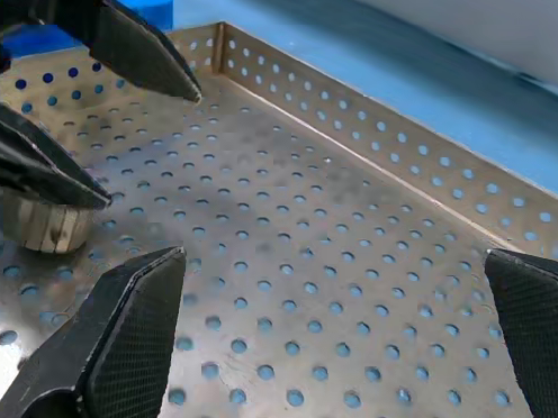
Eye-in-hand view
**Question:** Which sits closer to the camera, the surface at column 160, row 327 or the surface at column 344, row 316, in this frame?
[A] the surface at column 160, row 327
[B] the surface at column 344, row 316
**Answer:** [A] the surface at column 160, row 327

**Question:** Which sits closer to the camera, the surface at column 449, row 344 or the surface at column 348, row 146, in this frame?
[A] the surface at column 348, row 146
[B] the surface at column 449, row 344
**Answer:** [B] the surface at column 449, row 344

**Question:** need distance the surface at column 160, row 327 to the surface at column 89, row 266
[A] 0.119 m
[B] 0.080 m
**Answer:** [A] 0.119 m

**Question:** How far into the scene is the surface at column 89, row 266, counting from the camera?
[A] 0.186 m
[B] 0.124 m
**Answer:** [A] 0.186 m

